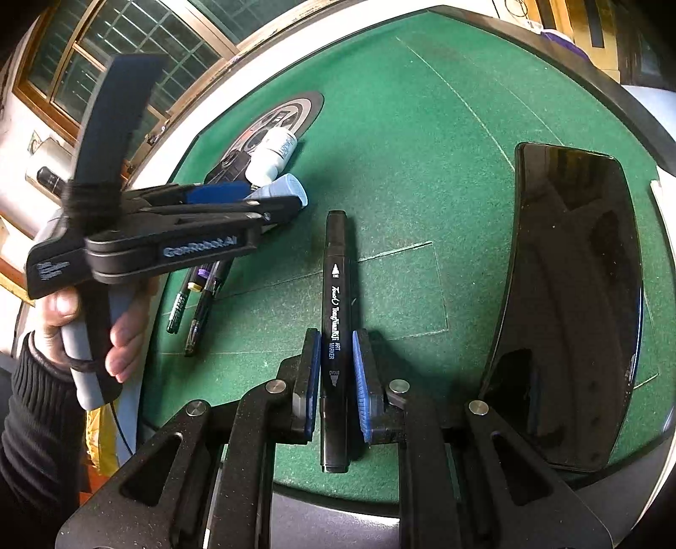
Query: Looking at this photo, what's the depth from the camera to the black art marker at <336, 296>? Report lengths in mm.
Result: It's 132 mm away.
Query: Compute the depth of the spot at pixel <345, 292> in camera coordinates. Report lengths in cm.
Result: About 13.4 cm from the camera.
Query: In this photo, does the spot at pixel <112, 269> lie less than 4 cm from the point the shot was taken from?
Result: no
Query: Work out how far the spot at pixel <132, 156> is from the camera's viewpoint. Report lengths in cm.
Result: Its depth is about 136.7 cm.
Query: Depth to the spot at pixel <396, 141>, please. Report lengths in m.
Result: Estimated at 0.185 m.
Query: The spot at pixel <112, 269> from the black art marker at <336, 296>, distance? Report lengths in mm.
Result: Close to 107 mm.
